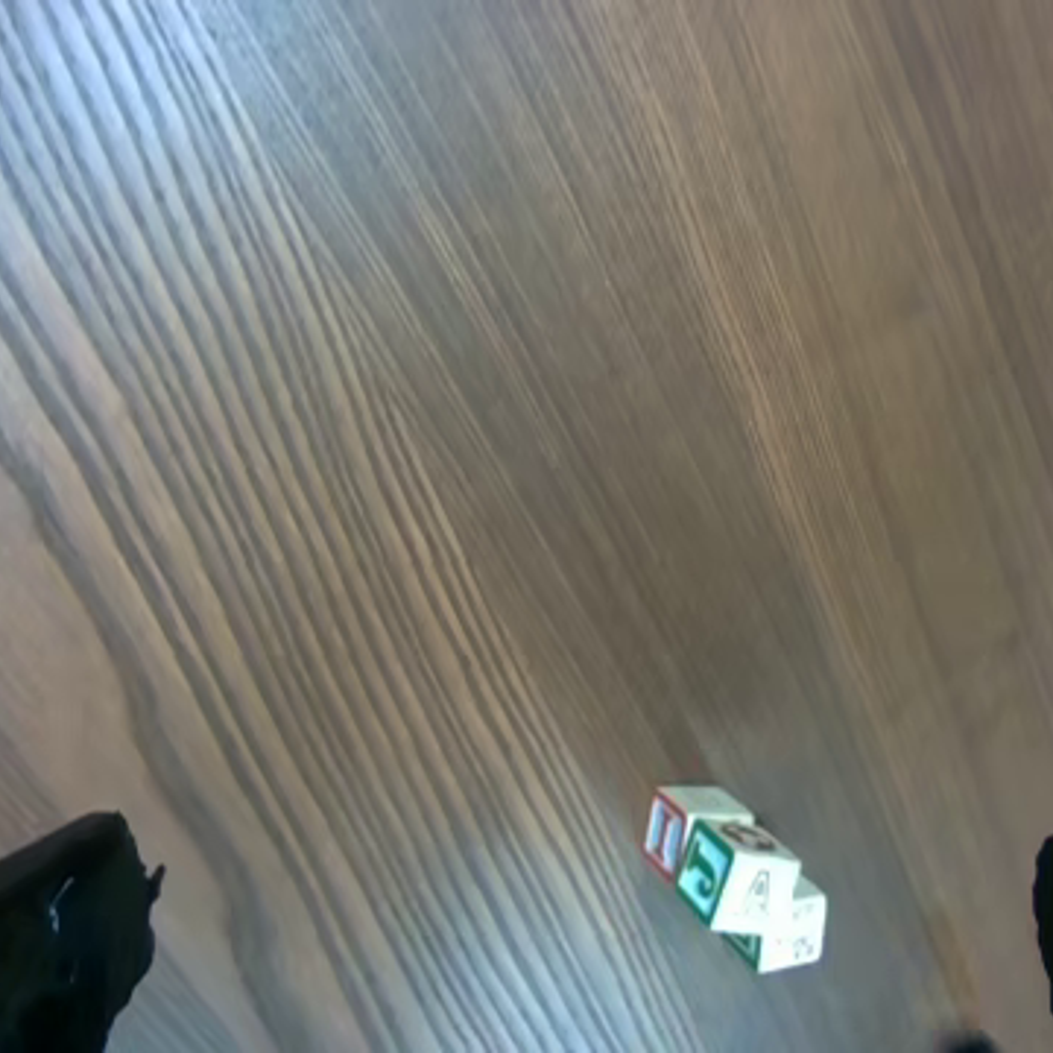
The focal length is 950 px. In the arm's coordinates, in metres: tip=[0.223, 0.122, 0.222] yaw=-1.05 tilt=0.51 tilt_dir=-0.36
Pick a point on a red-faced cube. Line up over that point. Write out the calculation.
Red-faced cube: pixel (685, 805)
Going straight down, the gripper lands at: (315, 533)
Offset right in the picture ≈ 0.133 m
Offset up in the picture ≈ -0.110 m
Picture right, in the arm's axes = (cos(yaw), sin(yaw)) = (cos(-1.05), sin(-1.05)) = (0.498, -0.867)
Picture up, in the arm's axes = (-sin(yaw), cos(yaw)) = (0.867, 0.498)
Move = offset right · picture right + offset up · picture up = 0.133 · (0.498, -0.867) + (-0.110) · (0.867, 0.498) = (-0.029, -0.170) m
New position = tip + move = (0.223, 0.122) + (-0.029, -0.170) = (0.194, -0.048) m
Length of the move = √((-0.029)² + (-0.170)²) = 0.172 m
Lined up before the move (within 0.02 m)? 0.172 ≥ 0.02, so no
